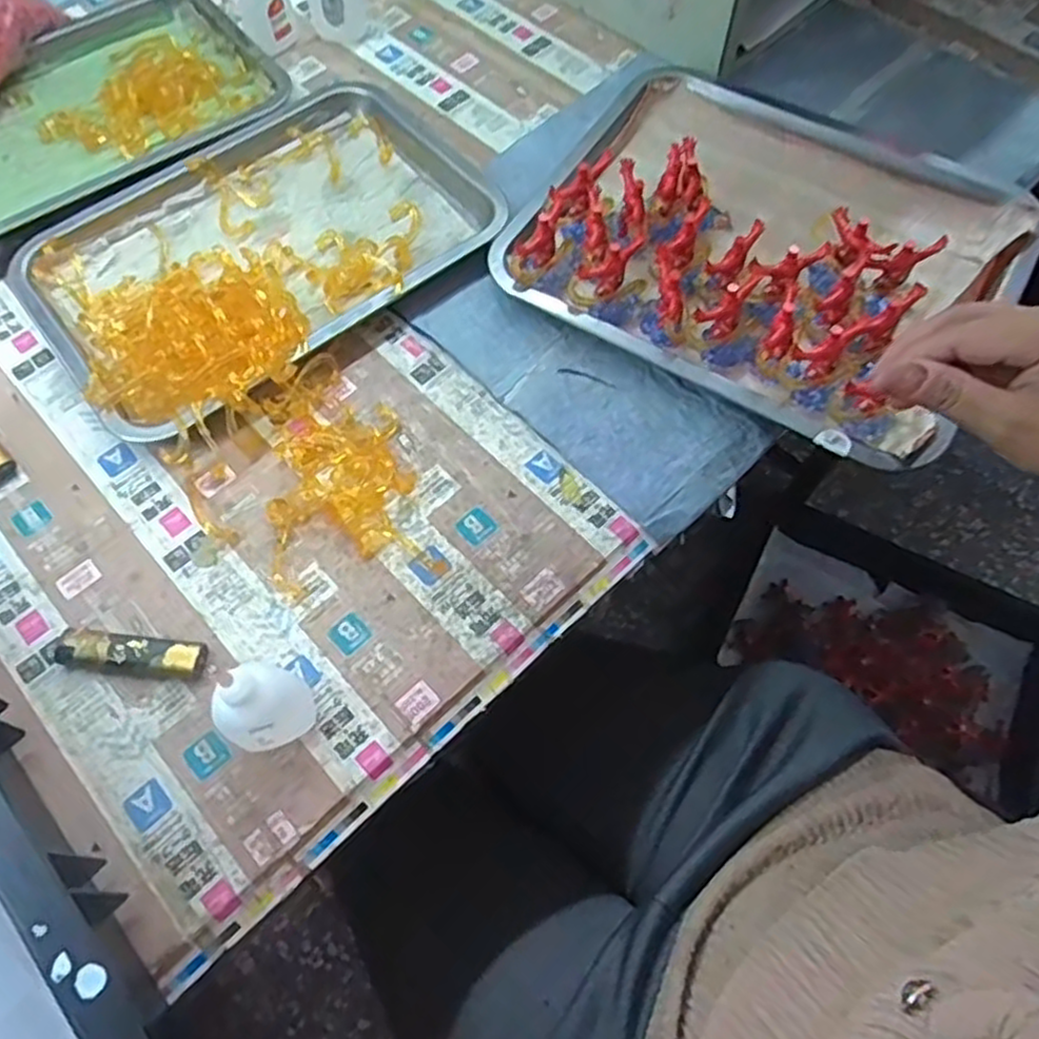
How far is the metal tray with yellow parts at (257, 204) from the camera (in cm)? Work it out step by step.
Edges: (59, 357), (451, 153)
True size ≈ 30.8 cm
Size in pixels = sqrt((451 - 59)^2 + (357 - 153)^2) = 442 px
Focal length ≈ 760 px
Depth = focal length * true size / size in pixels = 760 * 30.8 / 442 = 53.0 cm
